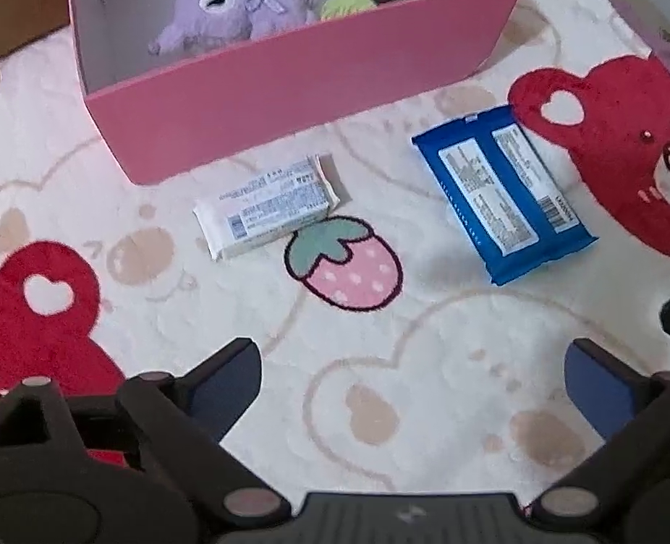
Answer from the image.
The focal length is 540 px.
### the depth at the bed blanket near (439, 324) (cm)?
~33.7 centimeters

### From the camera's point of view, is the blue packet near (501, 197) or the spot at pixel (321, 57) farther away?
the blue packet near (501, 197)

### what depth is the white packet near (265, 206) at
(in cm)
~34.1 centimeters

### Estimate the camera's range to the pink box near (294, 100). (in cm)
~33.7 centimeters

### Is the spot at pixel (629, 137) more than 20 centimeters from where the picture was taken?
yes

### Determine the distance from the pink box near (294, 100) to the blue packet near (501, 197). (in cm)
~15.2 centimeters

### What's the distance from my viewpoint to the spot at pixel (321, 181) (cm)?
~34.9 centimeters

